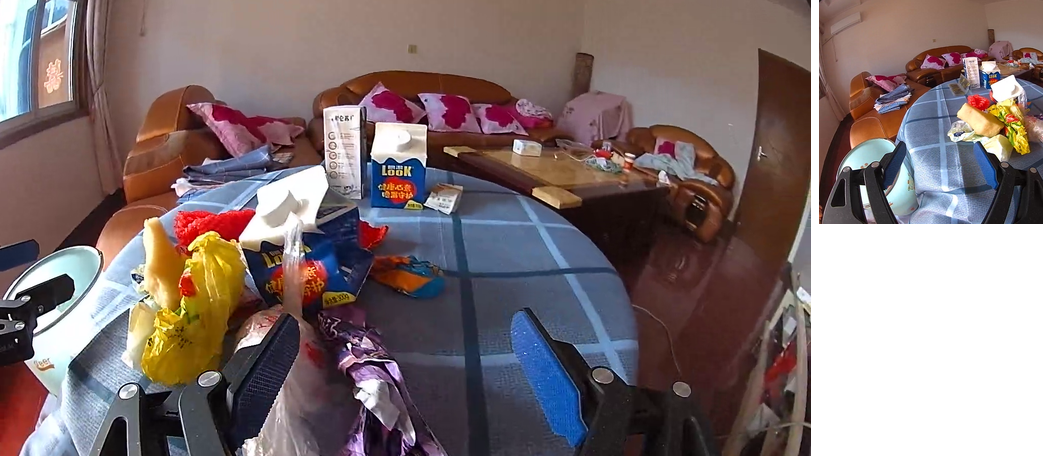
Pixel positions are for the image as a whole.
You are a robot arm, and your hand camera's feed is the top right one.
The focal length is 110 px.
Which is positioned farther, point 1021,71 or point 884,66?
point 884,66

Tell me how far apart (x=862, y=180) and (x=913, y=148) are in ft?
0.539

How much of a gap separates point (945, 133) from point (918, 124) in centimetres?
8.1

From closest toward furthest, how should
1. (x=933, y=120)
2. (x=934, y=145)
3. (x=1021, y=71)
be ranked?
(x=934, y=145) < (x=933, y=120) < (x=1021, y=71)

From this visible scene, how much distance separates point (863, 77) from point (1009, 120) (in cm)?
165.1

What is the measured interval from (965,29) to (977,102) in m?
3.766

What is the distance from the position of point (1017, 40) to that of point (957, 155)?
4.243m

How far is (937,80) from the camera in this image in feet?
6.358

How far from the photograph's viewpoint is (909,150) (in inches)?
8.87

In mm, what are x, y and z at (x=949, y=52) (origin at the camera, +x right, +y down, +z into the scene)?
(425, -1482, 2424)

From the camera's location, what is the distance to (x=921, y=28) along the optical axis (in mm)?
2224

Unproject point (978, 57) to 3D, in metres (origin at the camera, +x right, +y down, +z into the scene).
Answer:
(1.197, -1.432, 2.417)

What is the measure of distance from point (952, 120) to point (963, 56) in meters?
2.613

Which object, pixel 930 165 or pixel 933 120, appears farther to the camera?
pixel 933 120

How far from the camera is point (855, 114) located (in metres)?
1.020

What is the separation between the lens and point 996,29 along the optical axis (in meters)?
2.700

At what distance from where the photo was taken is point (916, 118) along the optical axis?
311 mm

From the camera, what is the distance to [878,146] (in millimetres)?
304

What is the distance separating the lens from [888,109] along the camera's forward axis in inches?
36.01

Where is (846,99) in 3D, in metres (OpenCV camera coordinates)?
(-2.026, -0.311, 2.048)

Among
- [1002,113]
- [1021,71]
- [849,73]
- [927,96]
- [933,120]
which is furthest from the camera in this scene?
[849,73]

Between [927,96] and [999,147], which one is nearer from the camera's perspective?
[999,147]

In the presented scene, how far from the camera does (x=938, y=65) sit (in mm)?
2079
